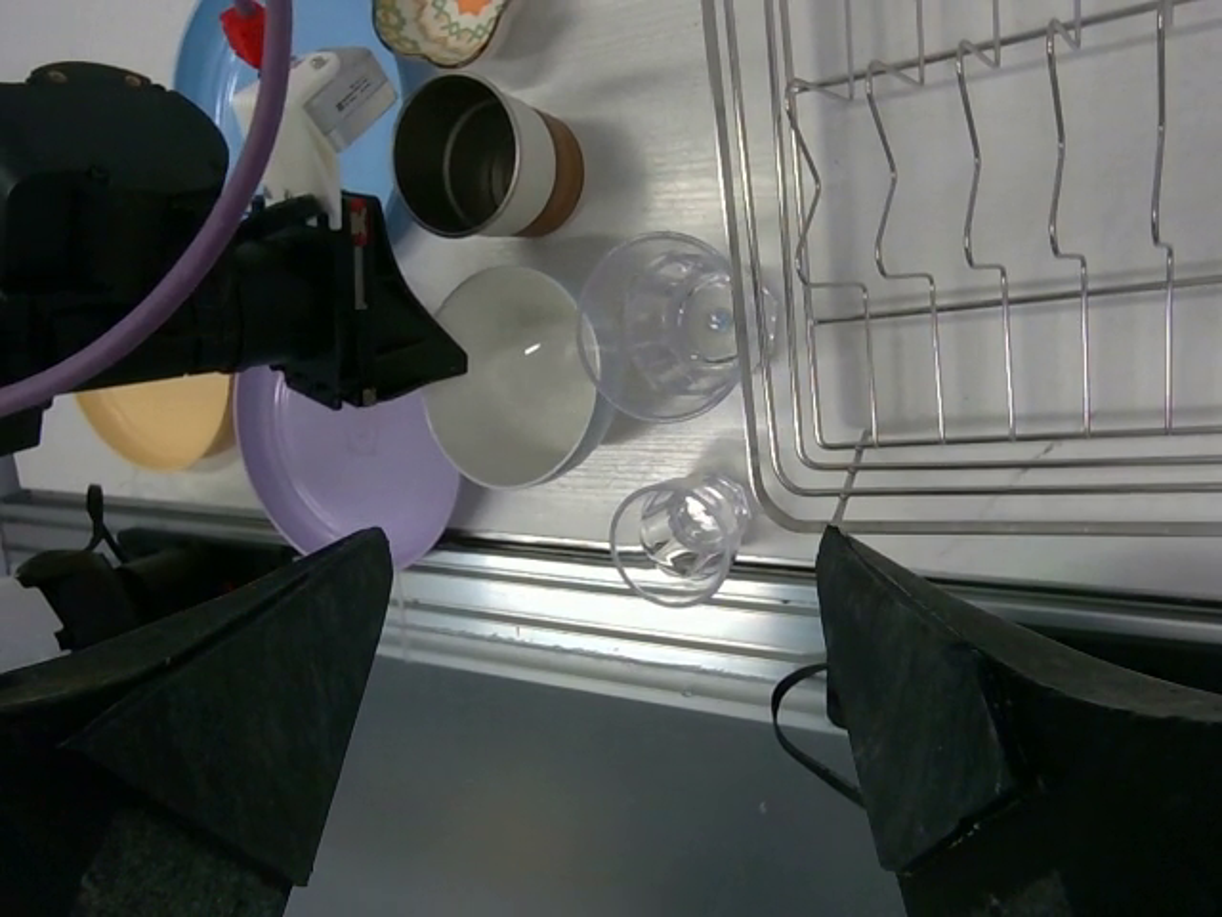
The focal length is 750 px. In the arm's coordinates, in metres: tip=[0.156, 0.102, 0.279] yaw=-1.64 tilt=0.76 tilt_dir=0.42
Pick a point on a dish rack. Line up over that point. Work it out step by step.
Dish rack: at (974, 201)
Spot straight below the gripper: (834, 385)
Gap right in the picture ~ 0.060 m
Gap up in the picture ~ 0.090 m
Picture right, in the arm's axes = (cos(yaw), sin(yaw)) = (cos(-1.64), sin(-1.64)) = (-0.069, -0.998)
Picture up, in the arm's axes = (-sin(yaw), cos(yaw)) = (0.998, -0.069)
Move = gap right * picture right + gap up * picture up = 0.060 * (-0.069, -0.998) + 0.090 * (0.998, -0.069) = (0.086, -0.066) m
Goal = tip + move = (0.156, 0.102) + (0.086, -0.066) = (0.242, 0.036) m
Length of the move = sqrt(0.086**2 + (-0.066)**2) = 0.108 m
Lined up to begin with (within 0.02 m)? 0.108 >= 0.02, so no
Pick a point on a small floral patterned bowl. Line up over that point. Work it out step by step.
Small floral patterned bowl: at (447, 33)
Spot straight below the gripper: (834, 385)
Gap right in the picture ~ -0.232 m
Gap up in the picture ~ 0.197 m
Picture right, in the arm's axes = (cos(yaw), sin(yaw)) = (cos(-1.64), sin(-1.64)) = (-0.069, -0.998)
Picture up, in the arm's axes = (-sin(yaw), cos(yaw)) = (0.998, -0.069)
Move = gap right * picture right + gap up * picture up = -0.232 * (-0.069, -0.998) + 0.197 * (0.998, -0.069) = (0.213, 0.218) m
Goal = tip + move = (0.156, 0.102) + (0.213, 0.218) = (0.369, 0.320) m
Length of the move = sqrt(0.213**2 + 0.218**2) = 0.305 m
Lined up to begin with (within 0.02 m)? 0.305 >= 0.02, so no
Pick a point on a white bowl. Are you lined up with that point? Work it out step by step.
White bowl: at (524, 419)
Spot straight below the gripper: (834, 385)
Gap right in the picture ~ -0.175 m
Gap up in the picture ~ -0.026 m
Picture right, in the arm's axes = (cos(yaw), sin(yaw)) = (cos(-1.64), sin(-1.64)) = (-0.069, -0.998)
Picture up, in the arm's axes = (-sin(yaw), cos(yaw)) = (0.998, -0.069)
Move = gap right * picture right + gap up * picture up = -0.175 * (-0.069, -0.998) + (-0.026) * (0.998, -0.069) = (-0.014, 0.176) m
Goal = tip + move = (0.156, 0.102) + (-0.014, 0.176) = (0.142, 0.278) m
Length of the move = sqrt((-0.014)**2 + 0.176**2) = 0.177 m
Lined up (within 0.02 m)? 0.177 >= 0.02, so no
